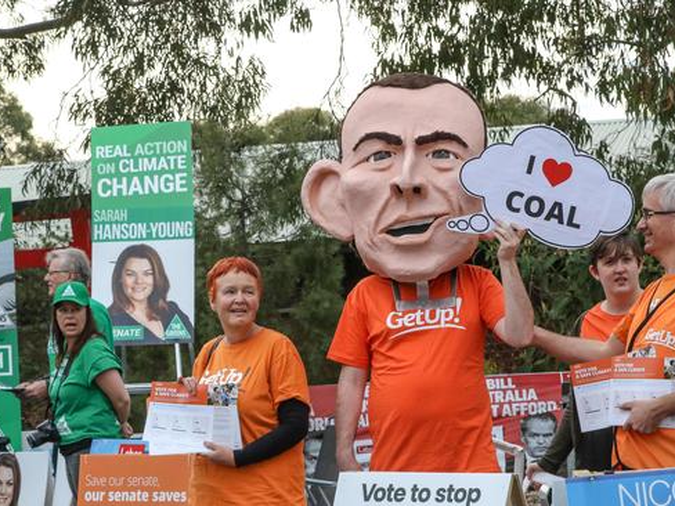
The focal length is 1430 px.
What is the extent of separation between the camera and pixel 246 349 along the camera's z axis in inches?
239

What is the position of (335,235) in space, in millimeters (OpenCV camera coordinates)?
(-9, -78, 6430)

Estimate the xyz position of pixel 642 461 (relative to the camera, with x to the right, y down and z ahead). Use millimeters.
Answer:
(1109, 757, 5208)

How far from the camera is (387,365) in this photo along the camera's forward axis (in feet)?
18.8

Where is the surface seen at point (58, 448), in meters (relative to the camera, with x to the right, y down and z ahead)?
(-1.42, 1.00, 7.29)

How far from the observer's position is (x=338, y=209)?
6.40 metres

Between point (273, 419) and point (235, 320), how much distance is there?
45cm

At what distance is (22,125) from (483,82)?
16.3m

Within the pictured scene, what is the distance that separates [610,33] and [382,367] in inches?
240

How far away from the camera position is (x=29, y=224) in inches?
588

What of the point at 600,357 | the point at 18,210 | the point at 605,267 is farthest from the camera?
the point at 18,210

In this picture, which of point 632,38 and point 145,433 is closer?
point 145,433

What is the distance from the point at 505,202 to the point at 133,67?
811 cm

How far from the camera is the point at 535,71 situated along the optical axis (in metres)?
11.5

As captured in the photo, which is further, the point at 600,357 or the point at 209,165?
the point at 209,165

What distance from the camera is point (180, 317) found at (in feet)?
32.8

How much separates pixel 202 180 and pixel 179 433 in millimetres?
8140

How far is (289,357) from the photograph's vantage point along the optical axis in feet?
19.7

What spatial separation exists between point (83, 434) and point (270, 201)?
21.1 feet

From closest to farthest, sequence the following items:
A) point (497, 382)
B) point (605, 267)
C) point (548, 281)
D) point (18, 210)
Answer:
1. point (605, 267)
2. point (497, 382)
3. point (548, 281)
4. point (18, 210)

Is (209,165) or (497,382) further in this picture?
(209,165)

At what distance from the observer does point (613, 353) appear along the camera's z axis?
5.65 metres

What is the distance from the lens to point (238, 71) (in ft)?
43.4
